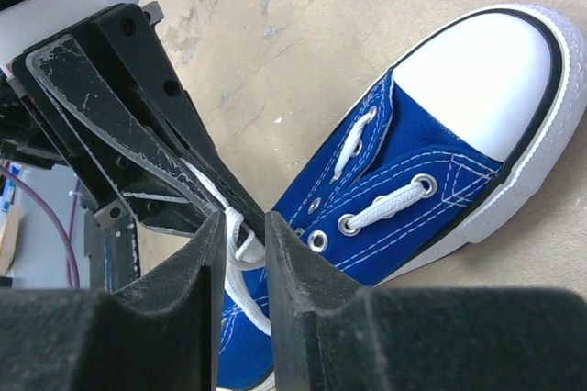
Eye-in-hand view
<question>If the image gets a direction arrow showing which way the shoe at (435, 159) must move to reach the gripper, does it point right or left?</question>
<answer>left</answer>
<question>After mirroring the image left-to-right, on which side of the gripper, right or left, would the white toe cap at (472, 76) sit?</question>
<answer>left</answer>
